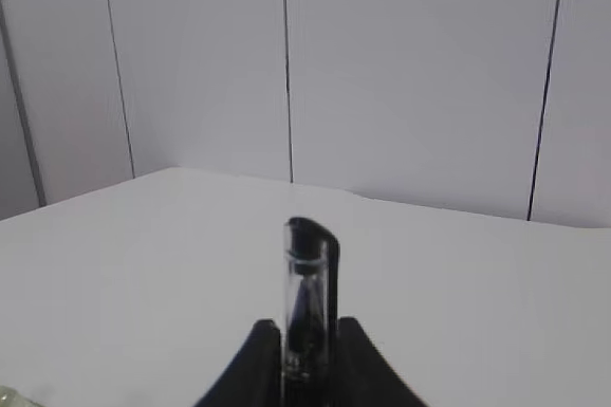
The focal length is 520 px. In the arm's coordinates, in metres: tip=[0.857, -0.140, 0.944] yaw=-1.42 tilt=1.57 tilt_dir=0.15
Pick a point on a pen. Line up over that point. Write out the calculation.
Pen: at (307, 341)
Spot straight below the gripper: (303, 333)
Gap right in the picture ~ 0.000 m
Gap up in the picture ~ -0.011 m
Picture right, in the arm's axes = (cos(yaw), sin(yaw)) = (cos(-1.42), sin(-1.42)) = (0.150, -0.989)
Picture up, in the arm's axes = (-sin(yaw), cos(yaw)) = (0.989, 0.150)
Move = gap right * picture right + gap up * picture up = 0.000 * (0.150, -0.989) + (-0.011) * (0.989, 0.150) = (-0.011, -0.002) m
Target = tip + move = (0.857, -0.140) + (-0.011, -0.002) = (0.846, -0.142) m
Length of the move = sqrt((-0.011)**2 + (-0.002)**2) = 0.011 m
Lined up already (within 0.02 m)? 0.011 < 0.02, so yes
